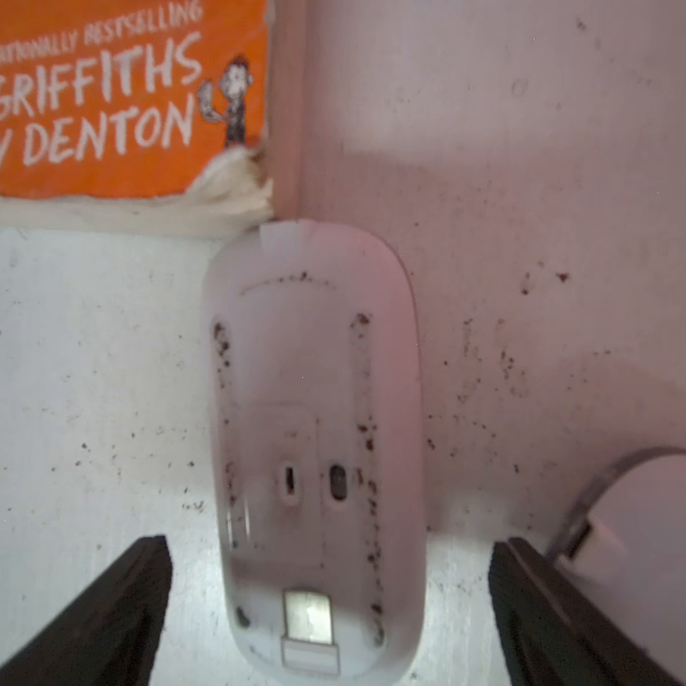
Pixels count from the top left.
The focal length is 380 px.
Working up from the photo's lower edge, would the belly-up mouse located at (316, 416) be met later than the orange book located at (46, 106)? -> No
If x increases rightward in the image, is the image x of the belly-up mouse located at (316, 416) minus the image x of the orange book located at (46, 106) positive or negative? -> Positive
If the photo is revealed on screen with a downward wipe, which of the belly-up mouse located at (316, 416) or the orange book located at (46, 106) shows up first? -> The orange book
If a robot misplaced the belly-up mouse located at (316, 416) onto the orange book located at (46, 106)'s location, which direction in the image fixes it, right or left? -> Right
